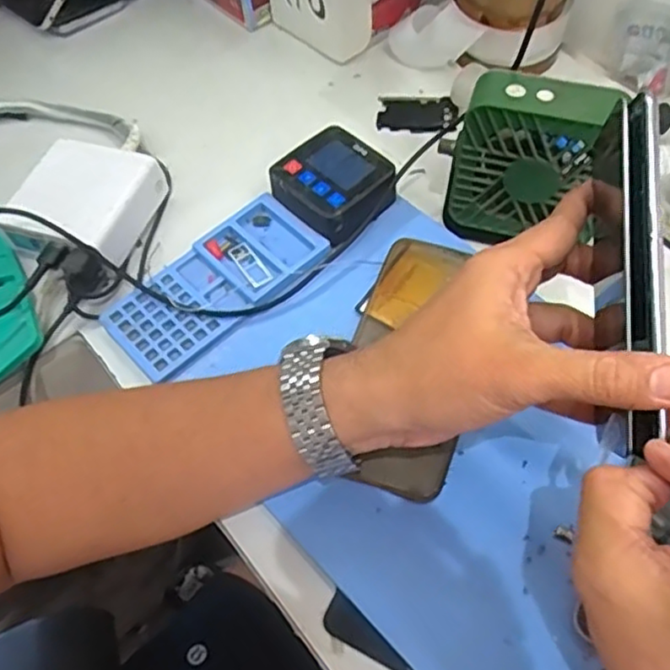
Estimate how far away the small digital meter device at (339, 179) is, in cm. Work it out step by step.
Endpoints: (280, 159), (361, 225)
True size ≈ 7.5 cm
Apparent size = √((361 − 280)² + (225 − 159)²) = 104 px
Focal length ≈ 660 px
Distance from the camera = focal length × true size ÷ apparent size = 660 × 7.5 ÷ 104 = 47.6 cm
